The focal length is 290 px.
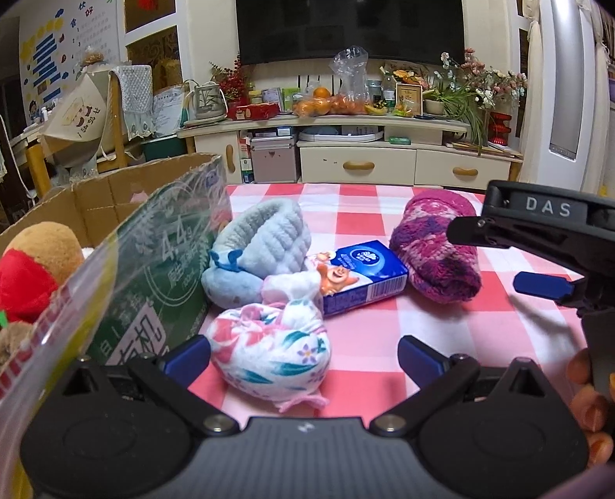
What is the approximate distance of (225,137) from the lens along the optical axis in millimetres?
1262

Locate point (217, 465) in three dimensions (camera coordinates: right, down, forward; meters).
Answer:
(-0.018, 0.043, 0.044)

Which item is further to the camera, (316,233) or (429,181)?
(429,181)

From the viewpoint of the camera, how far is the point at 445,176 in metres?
1.223

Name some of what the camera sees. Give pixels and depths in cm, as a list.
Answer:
- open brown cardboard box (93,199): 25.5 cm
- rolled magenta-and-purple knitted sock (435,250): 18.8 cm
- red-and-white checked tablecloth (365,207): 35.1 cm
- small blue tissue packet (361,275): 20.1 cm

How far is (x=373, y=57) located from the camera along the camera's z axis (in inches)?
46.60

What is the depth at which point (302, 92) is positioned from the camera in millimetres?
1285

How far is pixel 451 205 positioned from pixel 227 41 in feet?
5.181

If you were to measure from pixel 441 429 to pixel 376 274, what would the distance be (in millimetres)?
152

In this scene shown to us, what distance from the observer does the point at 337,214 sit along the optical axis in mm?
338

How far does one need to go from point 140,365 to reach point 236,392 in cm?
8.6

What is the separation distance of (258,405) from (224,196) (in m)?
0.162

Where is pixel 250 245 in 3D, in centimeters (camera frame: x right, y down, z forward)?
(-3.6, -0.2, 18.4)

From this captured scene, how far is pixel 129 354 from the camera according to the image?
0.112 meters

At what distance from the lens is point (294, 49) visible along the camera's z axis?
1201 millimetres

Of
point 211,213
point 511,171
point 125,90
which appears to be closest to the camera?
point 211,213

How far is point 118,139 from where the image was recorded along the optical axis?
1148mm

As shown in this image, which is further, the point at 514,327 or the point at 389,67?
the point at 389,67
